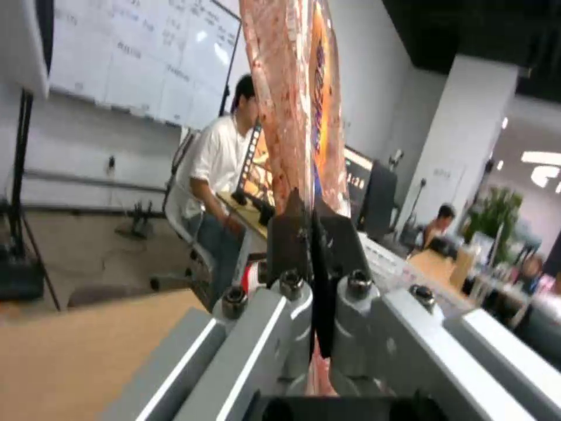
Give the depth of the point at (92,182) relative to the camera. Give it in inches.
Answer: It's 99.6 inches away.
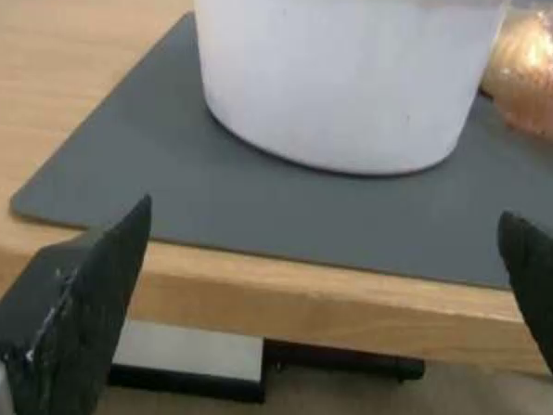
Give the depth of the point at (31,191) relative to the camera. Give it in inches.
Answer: It's 9.3 inches away.
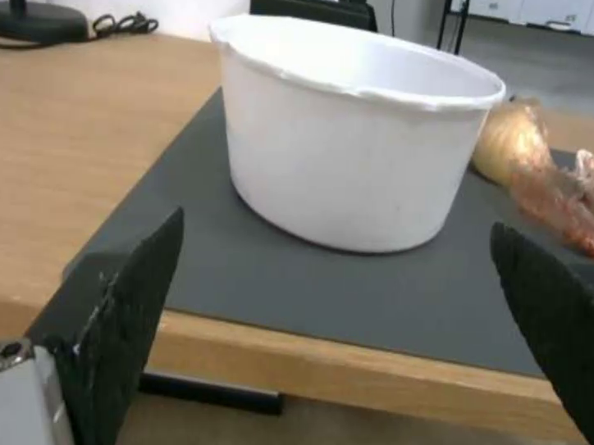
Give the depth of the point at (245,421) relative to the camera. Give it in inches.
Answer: It's 45.6 inches away.
